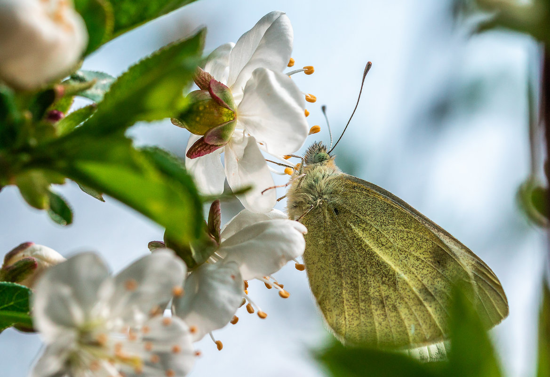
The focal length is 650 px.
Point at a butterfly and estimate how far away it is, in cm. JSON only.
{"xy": [382, 259], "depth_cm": 7.4}
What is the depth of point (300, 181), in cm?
7.5
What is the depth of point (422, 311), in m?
0.07
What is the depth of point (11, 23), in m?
0.03
